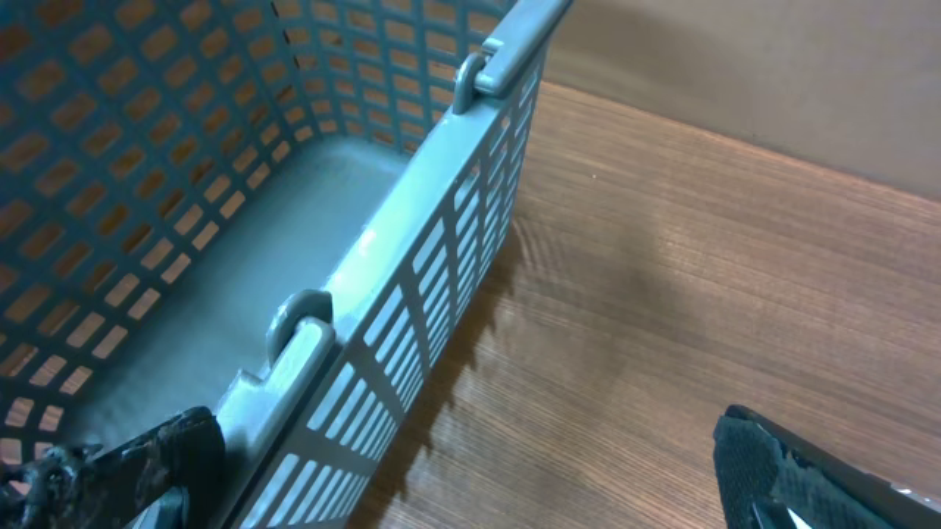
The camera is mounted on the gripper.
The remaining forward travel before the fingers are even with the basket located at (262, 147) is 379mm.
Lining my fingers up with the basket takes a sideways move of 199mm left.
